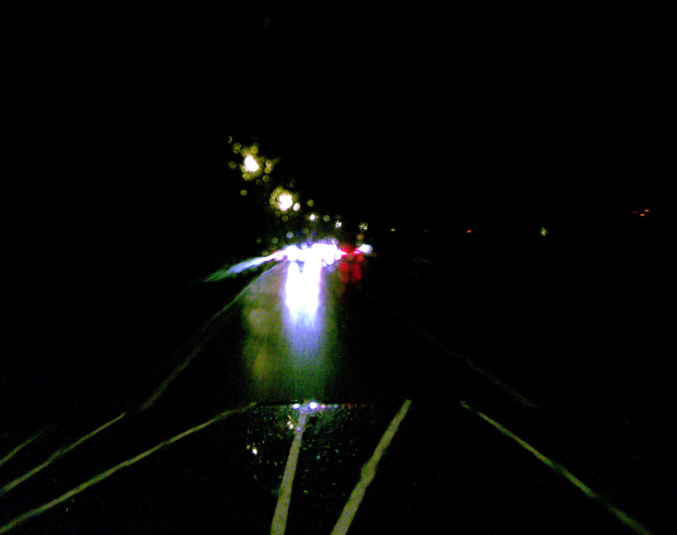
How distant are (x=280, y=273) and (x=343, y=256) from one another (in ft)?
30.6

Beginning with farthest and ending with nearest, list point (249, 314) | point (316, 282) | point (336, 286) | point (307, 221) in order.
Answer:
1. point (307, 221)
2. point (316, 282)
3. point (336, 286)
4. point (249, 314)

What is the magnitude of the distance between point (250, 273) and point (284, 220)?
26.6 meters

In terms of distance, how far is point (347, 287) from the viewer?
11601mm

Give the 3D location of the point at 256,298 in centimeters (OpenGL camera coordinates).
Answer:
(-267, -100, -973)

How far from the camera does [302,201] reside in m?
42.1

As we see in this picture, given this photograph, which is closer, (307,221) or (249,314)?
(249,314)

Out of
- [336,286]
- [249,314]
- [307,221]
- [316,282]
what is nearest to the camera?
[249,314]

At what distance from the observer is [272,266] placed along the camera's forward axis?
2223cm

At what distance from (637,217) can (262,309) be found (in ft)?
61.3

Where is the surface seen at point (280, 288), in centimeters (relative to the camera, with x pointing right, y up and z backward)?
(-220, -81, -1142)

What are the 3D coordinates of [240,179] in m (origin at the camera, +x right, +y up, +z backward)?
(-5.97, 5.40, -17.86)

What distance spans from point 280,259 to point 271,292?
21.4m

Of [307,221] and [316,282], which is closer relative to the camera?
[316,282]

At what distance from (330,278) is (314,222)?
5466 cm

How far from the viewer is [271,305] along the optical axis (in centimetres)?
838

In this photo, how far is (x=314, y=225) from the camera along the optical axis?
68.0 meters

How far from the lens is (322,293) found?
10137 millimetres

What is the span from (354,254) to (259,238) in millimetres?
52062

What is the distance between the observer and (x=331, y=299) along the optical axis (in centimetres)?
929

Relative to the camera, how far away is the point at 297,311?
7.64 metres

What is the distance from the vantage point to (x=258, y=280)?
1404 centimetres
